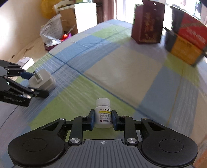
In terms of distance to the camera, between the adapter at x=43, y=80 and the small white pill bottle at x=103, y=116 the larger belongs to the adapter.
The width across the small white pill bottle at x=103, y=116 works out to 2.1 centimetres.
